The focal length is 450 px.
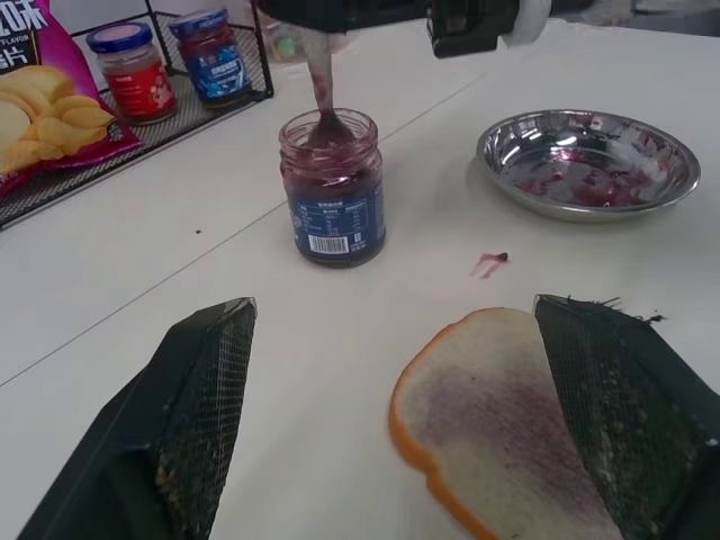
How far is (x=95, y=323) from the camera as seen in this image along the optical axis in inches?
10.13

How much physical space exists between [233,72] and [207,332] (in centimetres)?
43.3

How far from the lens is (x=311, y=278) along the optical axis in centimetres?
27.1

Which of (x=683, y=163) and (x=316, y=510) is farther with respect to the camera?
(x=683, y=163)

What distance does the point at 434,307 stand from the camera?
244 millimetres

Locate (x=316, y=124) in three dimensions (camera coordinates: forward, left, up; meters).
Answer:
(0.240, 0.024, 0.080)

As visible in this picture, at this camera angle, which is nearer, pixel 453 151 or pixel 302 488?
pixel 302 488

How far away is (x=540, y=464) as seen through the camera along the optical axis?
0.544 ft

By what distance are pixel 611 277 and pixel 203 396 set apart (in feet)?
0.80

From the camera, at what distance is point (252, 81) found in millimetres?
478

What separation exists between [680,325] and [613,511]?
0.622ft

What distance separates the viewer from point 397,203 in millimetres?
319

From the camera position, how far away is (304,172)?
0.755 feet

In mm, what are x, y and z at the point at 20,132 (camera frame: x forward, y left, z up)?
(330, 255, 105)

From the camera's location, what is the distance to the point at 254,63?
47.1 cm

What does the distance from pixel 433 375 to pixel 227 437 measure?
0.13 m

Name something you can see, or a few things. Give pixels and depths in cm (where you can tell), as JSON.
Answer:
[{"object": "spoon", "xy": [318, 92], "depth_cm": 23.0}, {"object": "clear jar", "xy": [333, 192]}]
